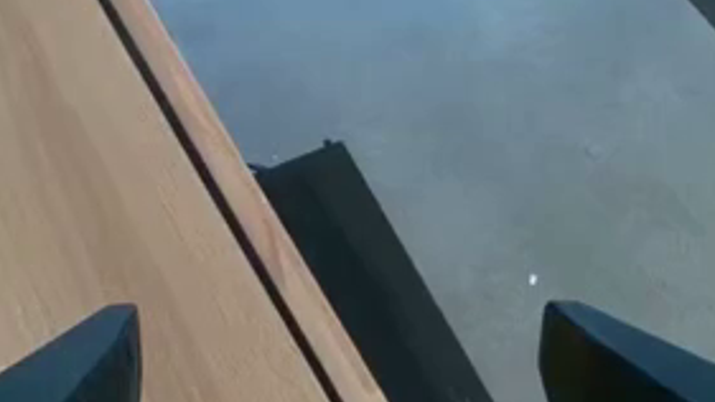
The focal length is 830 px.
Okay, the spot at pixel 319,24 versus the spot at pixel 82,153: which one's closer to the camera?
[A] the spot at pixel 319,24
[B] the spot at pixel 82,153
[B] the spot at pixel 82,153
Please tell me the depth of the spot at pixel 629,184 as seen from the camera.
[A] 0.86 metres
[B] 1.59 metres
[B] 1.59 metres
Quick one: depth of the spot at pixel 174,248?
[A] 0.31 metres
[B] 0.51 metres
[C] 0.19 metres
[A] 0.31 metres
